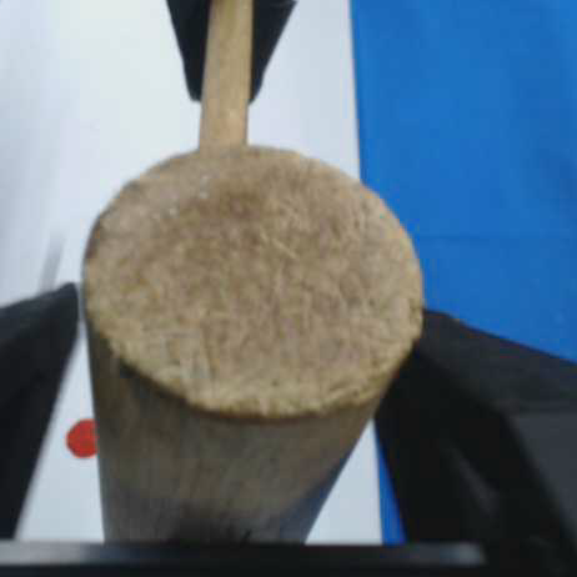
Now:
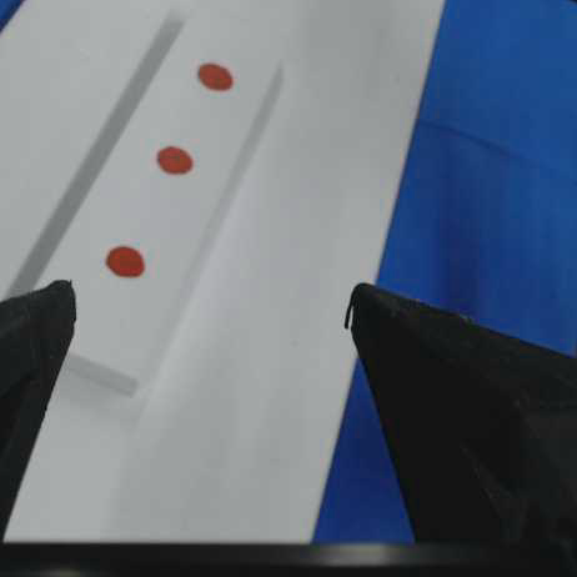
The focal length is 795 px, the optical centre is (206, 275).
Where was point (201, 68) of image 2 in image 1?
hidden
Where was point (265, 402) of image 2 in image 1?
out of view
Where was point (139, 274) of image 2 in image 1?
out of view
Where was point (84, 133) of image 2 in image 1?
out of view
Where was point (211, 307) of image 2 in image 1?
out of view
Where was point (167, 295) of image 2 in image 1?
out of view
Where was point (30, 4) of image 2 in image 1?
out of view
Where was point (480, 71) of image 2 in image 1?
[423, 149]
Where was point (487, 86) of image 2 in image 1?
[438, 163]
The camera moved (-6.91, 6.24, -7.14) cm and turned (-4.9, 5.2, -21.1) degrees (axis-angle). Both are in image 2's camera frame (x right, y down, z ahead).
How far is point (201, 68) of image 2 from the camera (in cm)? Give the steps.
Match in image 1: hidden, so can't triangulate
Depth: about 40.3 cm
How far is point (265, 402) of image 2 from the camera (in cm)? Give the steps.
Match in image 1: out of view, so can't triangulate
Depth: about 33.7 cm
